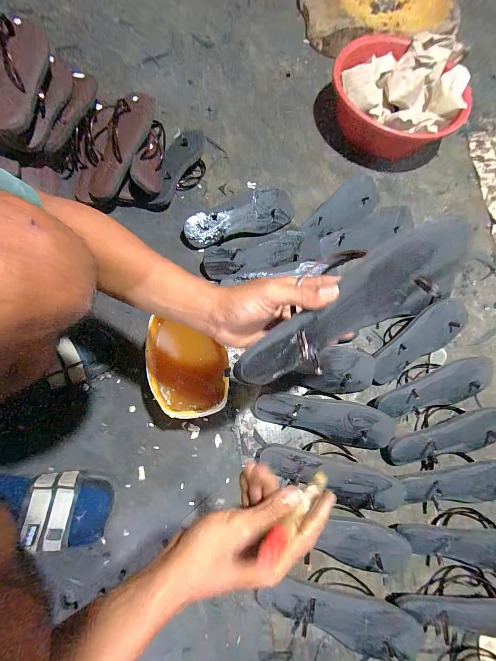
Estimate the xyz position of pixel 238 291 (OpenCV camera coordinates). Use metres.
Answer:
(-0.011, -0.038, 0.284)

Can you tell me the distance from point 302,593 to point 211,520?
32.5cm

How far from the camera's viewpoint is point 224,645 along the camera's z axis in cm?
41.0

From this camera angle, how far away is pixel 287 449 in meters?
0.481

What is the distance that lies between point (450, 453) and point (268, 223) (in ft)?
2.013

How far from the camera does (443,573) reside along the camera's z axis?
0.483m

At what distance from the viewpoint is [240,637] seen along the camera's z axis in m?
0.416

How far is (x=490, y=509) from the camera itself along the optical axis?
1.734ft

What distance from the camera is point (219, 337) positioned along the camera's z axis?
0.309 m

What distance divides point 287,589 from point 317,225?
695mm

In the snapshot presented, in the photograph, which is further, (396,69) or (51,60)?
(396,69)

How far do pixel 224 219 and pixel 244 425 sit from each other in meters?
0.445

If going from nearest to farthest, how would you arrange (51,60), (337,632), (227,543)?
(227,543)
(337,632)
(51,60)

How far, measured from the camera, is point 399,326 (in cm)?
63.5

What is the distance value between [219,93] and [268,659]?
134.6cm

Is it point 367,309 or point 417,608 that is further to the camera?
point 367,309

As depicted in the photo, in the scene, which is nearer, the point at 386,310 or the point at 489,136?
the point at 386,310

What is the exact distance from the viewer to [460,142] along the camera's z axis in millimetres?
836

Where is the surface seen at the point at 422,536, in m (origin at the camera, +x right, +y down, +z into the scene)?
(0.290, 0.349, 0.462)

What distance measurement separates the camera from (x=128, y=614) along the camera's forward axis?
0.702 feet

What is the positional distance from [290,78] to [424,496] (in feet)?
4.017

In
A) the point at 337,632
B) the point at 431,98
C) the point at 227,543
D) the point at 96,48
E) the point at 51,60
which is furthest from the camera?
the point at 96,48

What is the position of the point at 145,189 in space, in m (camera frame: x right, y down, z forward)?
(-0.230, -0.309, 0.630)
